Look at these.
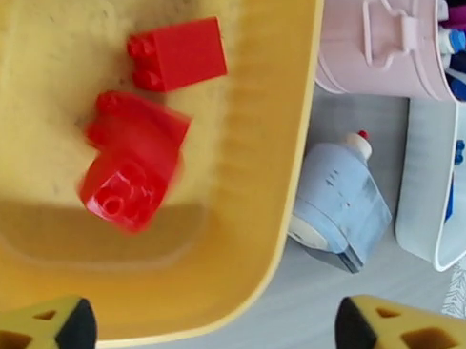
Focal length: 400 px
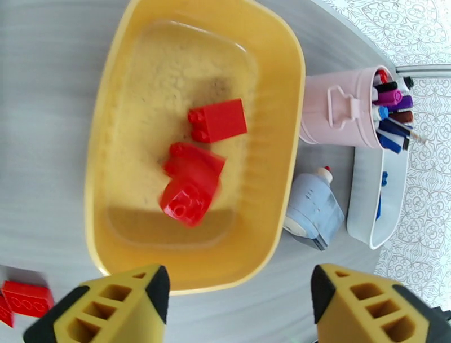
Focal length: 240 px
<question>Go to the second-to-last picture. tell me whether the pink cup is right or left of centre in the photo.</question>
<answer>Right.</answer>
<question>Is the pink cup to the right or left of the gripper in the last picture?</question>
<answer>Right.</answer>
